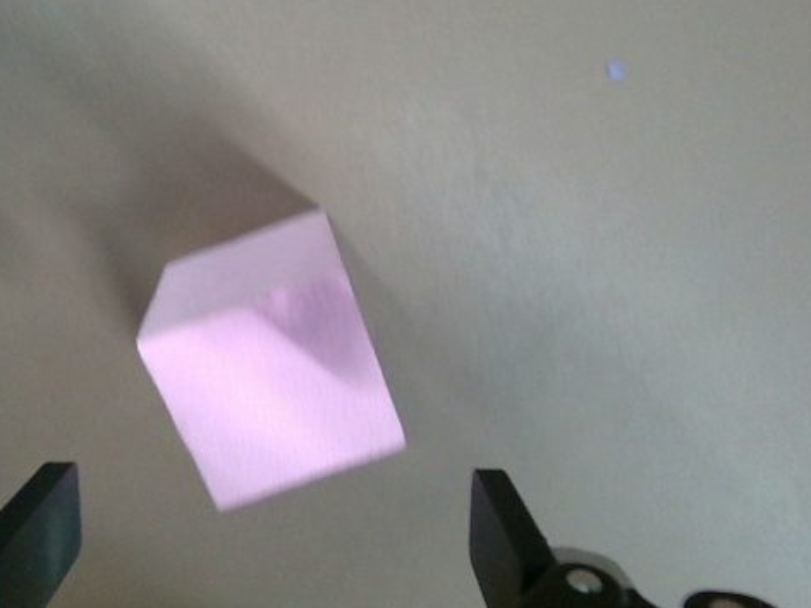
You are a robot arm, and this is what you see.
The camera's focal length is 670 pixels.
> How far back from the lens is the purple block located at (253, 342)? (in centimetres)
18.0 centimetres.
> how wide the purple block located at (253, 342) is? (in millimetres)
I'd estimate 58 millimetres.
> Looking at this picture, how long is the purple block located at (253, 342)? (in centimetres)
It measures roughly 8.3 centimetres.
